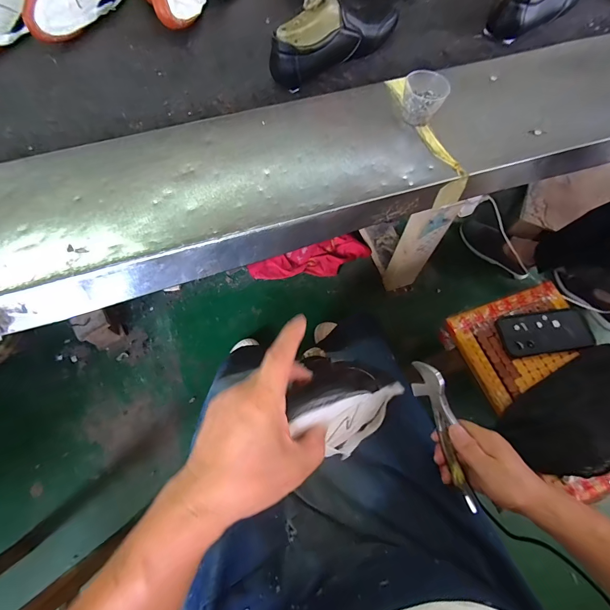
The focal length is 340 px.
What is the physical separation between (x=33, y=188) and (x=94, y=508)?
0.87 meters

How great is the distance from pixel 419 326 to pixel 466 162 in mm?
730

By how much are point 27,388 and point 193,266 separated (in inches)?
39.46

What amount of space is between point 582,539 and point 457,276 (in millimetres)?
988

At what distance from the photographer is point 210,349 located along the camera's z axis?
1.07 metres

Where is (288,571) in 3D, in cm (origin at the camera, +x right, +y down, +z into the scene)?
(-1.9, 31.0, 39.6)

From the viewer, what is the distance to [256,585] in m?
0.39

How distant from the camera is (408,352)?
1.16 meters

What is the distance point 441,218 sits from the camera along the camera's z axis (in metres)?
0.82

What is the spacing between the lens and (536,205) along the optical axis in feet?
4.15

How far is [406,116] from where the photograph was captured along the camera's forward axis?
516mm

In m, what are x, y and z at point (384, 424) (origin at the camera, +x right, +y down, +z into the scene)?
(0.112, 0.170, 0.482)

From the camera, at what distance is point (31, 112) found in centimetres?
58.6

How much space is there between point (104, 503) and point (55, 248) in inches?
32.59

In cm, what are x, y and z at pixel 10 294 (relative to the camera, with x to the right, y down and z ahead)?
(-36.7, -1.3, 42.5)

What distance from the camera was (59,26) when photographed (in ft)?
2.06

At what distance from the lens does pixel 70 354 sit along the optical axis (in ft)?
3.61

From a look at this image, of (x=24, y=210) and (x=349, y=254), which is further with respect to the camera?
(x=349, y=254)

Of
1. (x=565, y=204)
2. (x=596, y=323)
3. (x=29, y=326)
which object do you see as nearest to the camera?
(x=29, y=326)

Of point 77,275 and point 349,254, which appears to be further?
point 349,254

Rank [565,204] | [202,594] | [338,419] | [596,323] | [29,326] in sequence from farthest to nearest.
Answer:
[565,204], [596,323], [29,326], [202,594], [338,419]

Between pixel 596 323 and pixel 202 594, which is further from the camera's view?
pixel 596 323

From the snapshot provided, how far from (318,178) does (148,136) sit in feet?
0.88
